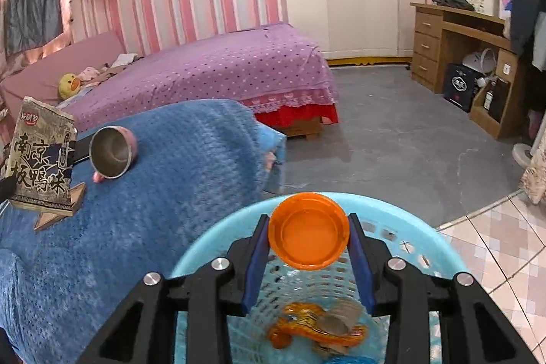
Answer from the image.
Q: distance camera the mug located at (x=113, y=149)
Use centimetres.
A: Its depth is about 29.9cm.
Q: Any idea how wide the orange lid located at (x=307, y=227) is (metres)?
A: About 0.039m across.
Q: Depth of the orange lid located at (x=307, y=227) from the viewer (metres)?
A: It's roughly 0.114m from the lens.
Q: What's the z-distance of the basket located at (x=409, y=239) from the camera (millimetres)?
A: Looks like 196mm.
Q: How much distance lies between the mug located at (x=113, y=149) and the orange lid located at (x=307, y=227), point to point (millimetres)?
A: My estimate is 378mm.
